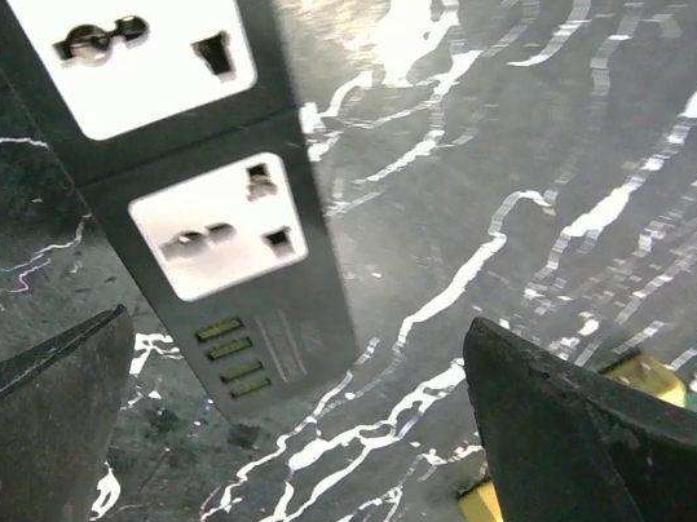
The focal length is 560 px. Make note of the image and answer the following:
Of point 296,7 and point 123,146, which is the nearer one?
point 123,146

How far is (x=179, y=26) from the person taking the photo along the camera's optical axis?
92 mm

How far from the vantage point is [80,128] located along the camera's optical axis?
3.83 inches

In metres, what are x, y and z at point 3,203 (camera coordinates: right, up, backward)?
(-0.094, 0.016, -0.144)

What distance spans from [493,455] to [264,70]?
0.096 m

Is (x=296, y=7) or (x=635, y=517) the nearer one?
(x=635, y=517)

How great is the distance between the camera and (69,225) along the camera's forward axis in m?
0.154

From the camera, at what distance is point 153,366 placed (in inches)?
7.66

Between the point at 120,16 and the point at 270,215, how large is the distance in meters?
0.053

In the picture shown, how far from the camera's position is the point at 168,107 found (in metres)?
0.101

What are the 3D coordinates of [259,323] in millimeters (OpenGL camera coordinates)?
(-25, -17, -154)

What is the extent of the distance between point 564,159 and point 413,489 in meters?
0.193

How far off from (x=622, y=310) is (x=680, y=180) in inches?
2.75

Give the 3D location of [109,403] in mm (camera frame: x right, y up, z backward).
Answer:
(-56, -33, -126)

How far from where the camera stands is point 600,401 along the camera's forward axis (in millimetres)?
88

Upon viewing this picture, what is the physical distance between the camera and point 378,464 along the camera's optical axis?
0.282m

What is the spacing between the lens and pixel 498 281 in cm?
23.5

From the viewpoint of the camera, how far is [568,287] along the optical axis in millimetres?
255

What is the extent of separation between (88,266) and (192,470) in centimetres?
11.3

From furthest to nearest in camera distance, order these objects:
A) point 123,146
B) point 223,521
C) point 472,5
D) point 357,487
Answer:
point 357,487
point 223,521
point 472,5
point 123,146

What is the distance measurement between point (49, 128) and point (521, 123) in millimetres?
150

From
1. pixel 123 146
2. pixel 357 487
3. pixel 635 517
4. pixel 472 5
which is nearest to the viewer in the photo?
pixel 635 517

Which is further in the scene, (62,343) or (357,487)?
(357,487)
